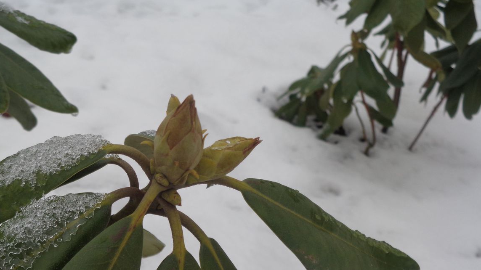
- camera depth of the ice crust on leaf at (42, 159) (centimeters): 25.1
- object width the unopened bud at (178, 141) (centimeters): 1.9
- the unopened bud at (178, 141) z distance from camera (centimeters): 23.4
- length estimate for the unopened bud at (178, 141) (centimeters): 3.7
- 3D dist the elongated leathery leaf at (329, 244) to the unopened bud at (178, 141) (centimeters): 8.1
